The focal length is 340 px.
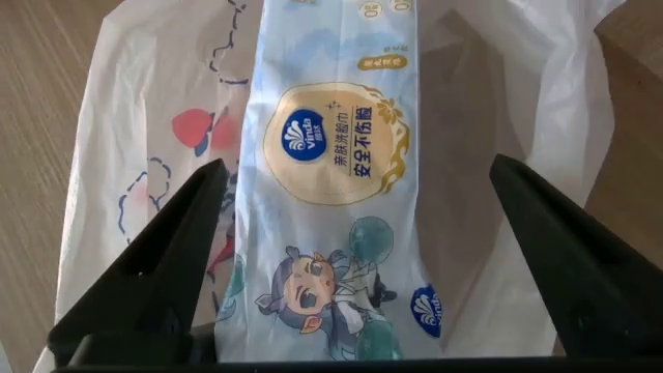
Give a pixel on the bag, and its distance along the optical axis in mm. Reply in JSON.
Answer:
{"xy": [135, 154], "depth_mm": 197}

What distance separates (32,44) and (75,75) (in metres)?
0.058

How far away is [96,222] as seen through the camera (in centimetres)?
18.4

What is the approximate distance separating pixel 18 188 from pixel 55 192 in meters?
0.031

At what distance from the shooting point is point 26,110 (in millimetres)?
275

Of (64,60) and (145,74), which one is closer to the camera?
(145,74)

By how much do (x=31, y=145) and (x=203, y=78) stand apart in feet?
0.548

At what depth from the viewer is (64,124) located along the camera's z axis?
26.9 cm

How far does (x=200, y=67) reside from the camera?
0.214 metres

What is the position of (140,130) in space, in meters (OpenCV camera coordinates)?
(-0.112, -0.033, 0.198)

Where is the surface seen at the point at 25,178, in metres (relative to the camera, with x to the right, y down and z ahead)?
(-0.233, -0.005, 0.255)

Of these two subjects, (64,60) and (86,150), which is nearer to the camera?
(86,150)

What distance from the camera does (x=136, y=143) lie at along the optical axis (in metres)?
0.197

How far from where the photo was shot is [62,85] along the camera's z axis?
0.281 metres

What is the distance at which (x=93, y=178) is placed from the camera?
0.184m

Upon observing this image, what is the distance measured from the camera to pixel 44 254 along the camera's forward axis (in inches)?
9.30

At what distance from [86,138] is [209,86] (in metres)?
0.075

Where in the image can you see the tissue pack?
(332, 207)
